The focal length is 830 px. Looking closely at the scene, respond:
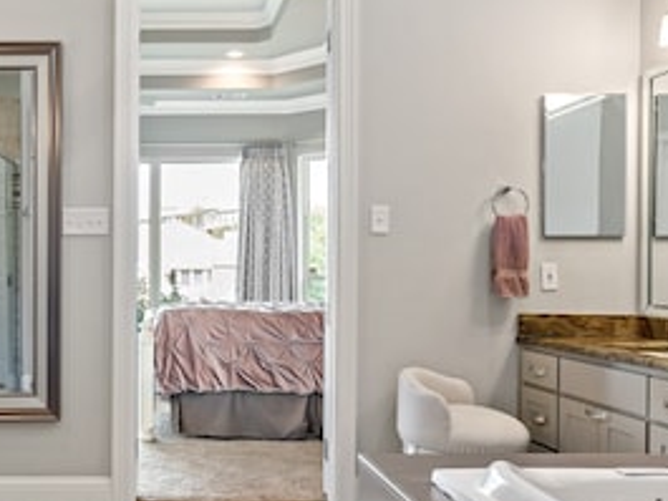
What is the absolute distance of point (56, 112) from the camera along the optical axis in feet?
10.6

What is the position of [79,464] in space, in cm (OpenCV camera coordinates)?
(-105, 89, 329)

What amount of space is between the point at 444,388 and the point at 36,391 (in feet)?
5.44

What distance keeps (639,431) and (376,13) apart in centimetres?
187

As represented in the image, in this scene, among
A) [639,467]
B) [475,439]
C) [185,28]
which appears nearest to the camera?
[639,467]

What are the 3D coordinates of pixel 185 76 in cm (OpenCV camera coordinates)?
(-130, -150, 710)

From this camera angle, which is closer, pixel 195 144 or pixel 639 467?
pixel 639 467

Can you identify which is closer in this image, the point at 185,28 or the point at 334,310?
the point at 334,310

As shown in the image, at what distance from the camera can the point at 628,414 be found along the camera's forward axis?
294cm

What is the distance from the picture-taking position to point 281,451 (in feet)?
15.0

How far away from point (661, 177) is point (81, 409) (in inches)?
98.3

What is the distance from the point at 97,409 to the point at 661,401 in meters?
2.03

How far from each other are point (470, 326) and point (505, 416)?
454 millimetres

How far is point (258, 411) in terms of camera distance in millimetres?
4877

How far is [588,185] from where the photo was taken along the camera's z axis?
374 cm

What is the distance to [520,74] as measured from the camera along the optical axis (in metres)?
3.71

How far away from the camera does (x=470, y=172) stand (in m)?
3.66

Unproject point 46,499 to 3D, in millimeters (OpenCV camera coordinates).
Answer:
(-1176, 1030, 3236)

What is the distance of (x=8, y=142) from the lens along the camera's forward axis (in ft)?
10.6

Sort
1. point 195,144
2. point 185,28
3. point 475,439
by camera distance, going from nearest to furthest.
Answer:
point 475,439, point 185,28, point 195,144

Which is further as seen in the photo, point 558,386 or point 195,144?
point 195,144

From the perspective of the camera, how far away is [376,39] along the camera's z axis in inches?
141

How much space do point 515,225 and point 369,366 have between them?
0.82 meters
